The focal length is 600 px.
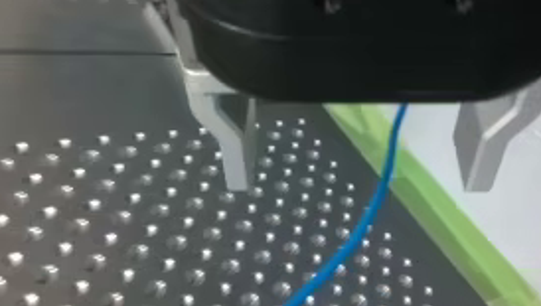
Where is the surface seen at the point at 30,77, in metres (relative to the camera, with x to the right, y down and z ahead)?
(-0.126, -0.040, 0.327)

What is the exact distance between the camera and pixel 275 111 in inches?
15.82

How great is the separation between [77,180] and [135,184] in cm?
2.7

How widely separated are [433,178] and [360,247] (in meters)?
0.115

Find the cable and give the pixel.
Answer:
(352,239)

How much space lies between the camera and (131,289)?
0.860ft

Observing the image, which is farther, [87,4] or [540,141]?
[540,141]

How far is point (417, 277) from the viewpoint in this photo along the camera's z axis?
1.126ft

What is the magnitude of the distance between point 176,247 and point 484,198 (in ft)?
0.827

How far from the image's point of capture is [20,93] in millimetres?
316

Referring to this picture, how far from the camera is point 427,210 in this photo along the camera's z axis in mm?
395

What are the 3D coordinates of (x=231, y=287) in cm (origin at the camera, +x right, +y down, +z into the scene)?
(-1.8, 6.3, 28.5)

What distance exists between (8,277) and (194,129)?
5.45 inches

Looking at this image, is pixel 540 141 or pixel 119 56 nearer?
pixel 119 56

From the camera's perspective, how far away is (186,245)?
291 mm

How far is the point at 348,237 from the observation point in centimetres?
34.2

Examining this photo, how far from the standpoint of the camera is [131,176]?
1.009 ft
